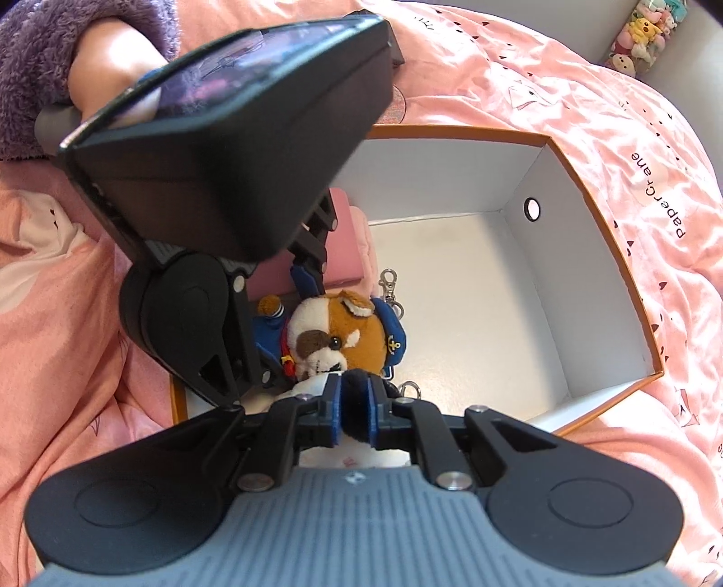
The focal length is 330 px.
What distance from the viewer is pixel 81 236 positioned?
6.92 inches

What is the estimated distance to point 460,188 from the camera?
291 mm

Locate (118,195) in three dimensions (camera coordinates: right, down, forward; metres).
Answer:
(-0.059, -0.027, 0.066)

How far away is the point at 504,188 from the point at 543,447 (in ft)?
0.958

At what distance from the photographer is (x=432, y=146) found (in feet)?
0.767

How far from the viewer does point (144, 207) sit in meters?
0.066

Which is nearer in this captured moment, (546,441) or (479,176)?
(546,441)

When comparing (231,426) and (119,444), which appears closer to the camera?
(231,426)

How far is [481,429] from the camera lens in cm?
7.3

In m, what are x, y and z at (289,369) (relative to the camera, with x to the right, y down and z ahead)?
(-0.039, 0.039, 0.201)

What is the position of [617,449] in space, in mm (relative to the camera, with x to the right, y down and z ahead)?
(212, 117, 193)

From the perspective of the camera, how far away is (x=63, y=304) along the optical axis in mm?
147

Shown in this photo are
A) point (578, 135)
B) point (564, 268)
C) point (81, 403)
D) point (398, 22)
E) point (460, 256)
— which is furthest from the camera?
point (578, 135)

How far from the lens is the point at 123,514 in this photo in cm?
4.0

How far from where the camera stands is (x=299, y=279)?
206 millimetres

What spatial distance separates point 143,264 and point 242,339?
0.203ft

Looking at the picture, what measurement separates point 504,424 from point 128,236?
0.385ft

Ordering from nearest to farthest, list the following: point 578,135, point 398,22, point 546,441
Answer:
point 546,441, point 398,22, point 578,135

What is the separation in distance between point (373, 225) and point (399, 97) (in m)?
0.179

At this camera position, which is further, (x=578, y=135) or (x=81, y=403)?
(x=578, y=135)

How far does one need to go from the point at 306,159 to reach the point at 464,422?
0.076 m

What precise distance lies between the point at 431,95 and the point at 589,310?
12.17 inches

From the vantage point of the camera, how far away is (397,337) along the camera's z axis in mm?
215
